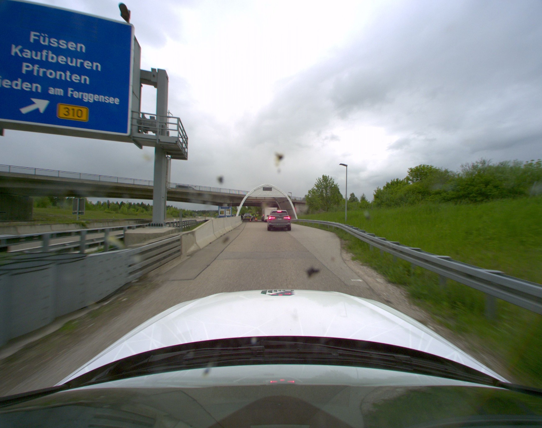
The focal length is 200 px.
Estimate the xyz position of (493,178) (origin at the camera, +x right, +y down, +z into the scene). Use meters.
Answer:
(17.39, -2.65, 16.14)

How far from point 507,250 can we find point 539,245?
0.52m

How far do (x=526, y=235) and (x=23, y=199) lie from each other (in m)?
63.0

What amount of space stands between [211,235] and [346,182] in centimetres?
1499

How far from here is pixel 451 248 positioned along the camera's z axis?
6.13m

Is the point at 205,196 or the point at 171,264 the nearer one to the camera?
the point at 171,264

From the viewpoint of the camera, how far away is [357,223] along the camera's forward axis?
55.4 feet

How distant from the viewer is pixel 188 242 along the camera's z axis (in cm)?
757

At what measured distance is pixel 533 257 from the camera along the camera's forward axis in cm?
433

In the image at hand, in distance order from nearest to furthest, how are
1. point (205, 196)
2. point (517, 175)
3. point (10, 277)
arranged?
point (10, 277) → point (517, 175) → point (205, 196)

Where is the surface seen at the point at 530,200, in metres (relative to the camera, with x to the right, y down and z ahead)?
(11.15, -0.54, 8.85)

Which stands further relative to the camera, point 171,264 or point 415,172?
point 415,172

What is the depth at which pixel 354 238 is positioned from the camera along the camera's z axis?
9411 mm

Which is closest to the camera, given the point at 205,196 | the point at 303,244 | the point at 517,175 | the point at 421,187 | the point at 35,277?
the point at 35,277

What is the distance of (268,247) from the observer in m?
8.92

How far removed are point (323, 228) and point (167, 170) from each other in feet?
42.2

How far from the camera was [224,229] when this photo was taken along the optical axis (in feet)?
49.3

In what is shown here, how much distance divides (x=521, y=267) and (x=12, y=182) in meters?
53.7

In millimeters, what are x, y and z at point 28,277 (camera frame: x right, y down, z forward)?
(-3072, 793, 2529)

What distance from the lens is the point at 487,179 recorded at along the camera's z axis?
47.9 feet

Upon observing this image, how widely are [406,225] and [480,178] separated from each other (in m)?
10.3

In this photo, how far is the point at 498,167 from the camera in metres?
15.9
